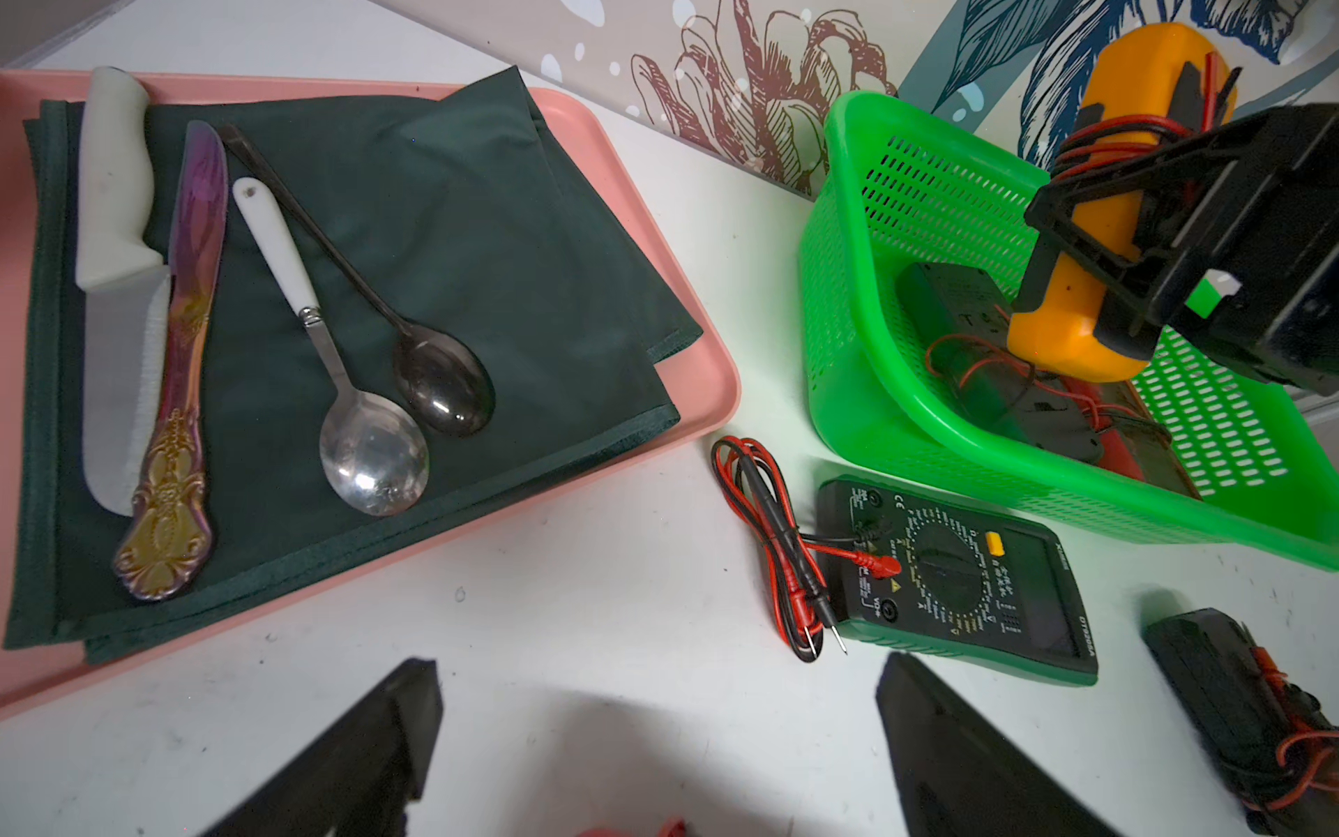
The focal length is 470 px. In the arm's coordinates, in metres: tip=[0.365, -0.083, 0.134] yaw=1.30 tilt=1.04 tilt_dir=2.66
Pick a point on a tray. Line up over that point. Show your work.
Tray: pixel (704, 388)
Where the gripper would land: (559, 690)
Gap right in the image ≈ 0.069 m
Gap up in the image ≈ 0.149 m
Image right, in the arm's axes = (cos(yaw), sin(yaw)) = (cos(1.30), sin(1.30)) = (0.267, 0.964)
Image up, in the arm's axes = (-sin(yaw), cos(yaw)) = (-0.964, 0.267)
Move = gap right × image right + gap up × image up = 0.069 × (0.267, 0.964) + 0.149 × (-0.964, 0.267) = (-0.125, 0.106) m
Goal = tip + move = (0.365, -0.083) + (-0.125, 0.106) = (0.240, 0.023) m
Length of the move = √((-0.125)² + 0.106²) = 0.164 m
Lined up before the move (within 0.02 m)? 0.164 ≥ 0.02, so no
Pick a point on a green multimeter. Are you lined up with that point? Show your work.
Green multimeter: pixel (983, 600)
Where the gripper would land: (559, 690)
Gap right in the image ≈ 0.219 m
Gap up in the image ≈ 0.041 m
Image right, in the arm's axes = (cos(yaw), sin(yaw)) = (cos(1.30), sin(1.30)) = (0.267, 0.964)
Image up, in the arm's axes = (-sin(yaw), cos(yaw)) = (-0.964, 0.267)
Move = gap right × image right + gap up × image up = 0.219 × (0.267, 0.964) + 0.041 × (-0.964, 0.267) = (0.019, 0.222) m
Goal = tip + move = (0.365, -0.083) + (0.019, 0.222) = (0.384, 0.139) m
Length of the move = √(0.019² + 0.222²) = 0.223 m
Lined up (within 0.02 m)? 0.223 ≥ 0.02, so no
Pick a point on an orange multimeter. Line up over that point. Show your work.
Orange multimeter: pixel (1160, 94)
Where the gripper would land: (559, 690)
Gap right in the image ≈ 0.204 m
Gap up in the image ≈ 0.209 m
Image right, in the arm's axes = (cos(yaw), sin(yaw)) = (cos(1.30), sin(1.30)) = (0.267, 0.964)
Image up, in the arm's axes = (-sin(yaw), cos(yaw)) = (-0.964, 0.267)
Move = gap right × image right + gap up × image up = 0.204 × (0.267, 0.964) + 0.209 × (-0.964, 0.267) = (-0.147, 0.252) m
Goal = tip + move = (0.365, -0.083) + (-0.147, 0.252) = (0.218, 0.169) m
Length of the move = √((-0.147)² + 0.252²) = 0.292 m
Lined up before the move (within 0.02 m)? 0.292 ≥ 0.02, so no
